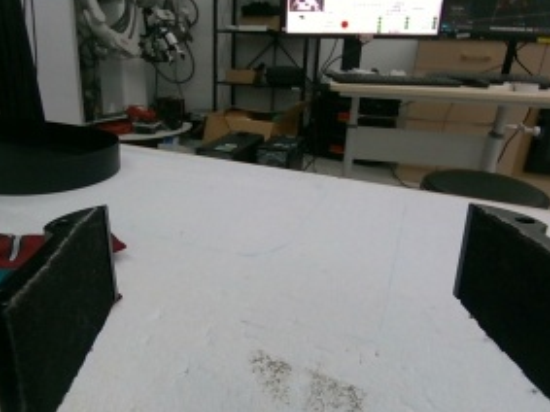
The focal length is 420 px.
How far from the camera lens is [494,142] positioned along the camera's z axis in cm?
181.4

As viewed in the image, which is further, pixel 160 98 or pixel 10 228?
pixel 160 98

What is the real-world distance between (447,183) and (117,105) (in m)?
2.462

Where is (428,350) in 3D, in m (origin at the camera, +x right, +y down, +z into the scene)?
(0.072, 0.069, 0.205)

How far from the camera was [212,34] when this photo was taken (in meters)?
3.208

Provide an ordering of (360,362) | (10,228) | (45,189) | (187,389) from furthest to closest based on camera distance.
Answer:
(45,189) → (10,228) → (360,362) → (187,389)

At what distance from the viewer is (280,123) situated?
2.758m

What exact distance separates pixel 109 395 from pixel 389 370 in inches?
4.70

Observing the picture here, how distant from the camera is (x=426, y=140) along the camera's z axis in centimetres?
190.2

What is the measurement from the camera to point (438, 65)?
2371mm

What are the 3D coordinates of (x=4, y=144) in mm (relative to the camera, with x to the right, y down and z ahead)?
(-340, -77, 505)

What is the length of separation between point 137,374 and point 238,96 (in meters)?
3.489

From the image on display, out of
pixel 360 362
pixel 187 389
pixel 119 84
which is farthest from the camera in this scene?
pixel 119 84

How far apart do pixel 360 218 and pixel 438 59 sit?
231.3cm

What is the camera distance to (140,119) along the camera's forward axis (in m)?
2.611

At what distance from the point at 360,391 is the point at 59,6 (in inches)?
101.45

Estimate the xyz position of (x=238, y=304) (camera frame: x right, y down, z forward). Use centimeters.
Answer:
(-2.0, 5.3, 22.8)

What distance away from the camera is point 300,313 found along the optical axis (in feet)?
0.735

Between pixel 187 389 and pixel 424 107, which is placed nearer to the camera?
pixel 187 389

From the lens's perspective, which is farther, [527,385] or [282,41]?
[282,41]

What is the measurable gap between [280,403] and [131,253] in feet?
0.492

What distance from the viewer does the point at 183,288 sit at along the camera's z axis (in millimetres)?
238

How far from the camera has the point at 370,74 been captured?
63.97 inches
